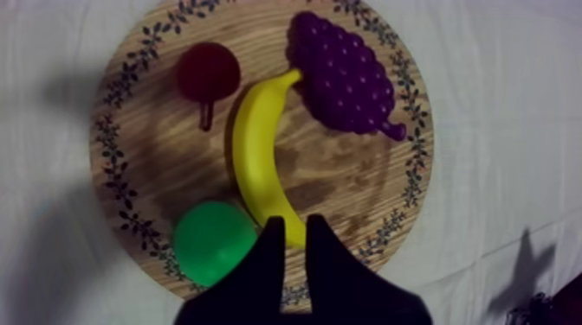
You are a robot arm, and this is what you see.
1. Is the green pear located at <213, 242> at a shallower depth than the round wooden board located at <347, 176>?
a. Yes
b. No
a.
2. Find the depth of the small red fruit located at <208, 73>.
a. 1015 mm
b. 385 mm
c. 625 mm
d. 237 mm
d.
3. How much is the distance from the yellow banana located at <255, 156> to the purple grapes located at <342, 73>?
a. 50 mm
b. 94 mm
b.
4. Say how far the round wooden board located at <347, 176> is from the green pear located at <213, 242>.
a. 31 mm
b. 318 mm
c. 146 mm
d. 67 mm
c.
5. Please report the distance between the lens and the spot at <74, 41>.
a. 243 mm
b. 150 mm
a.
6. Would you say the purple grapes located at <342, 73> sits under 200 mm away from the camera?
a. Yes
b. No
b.
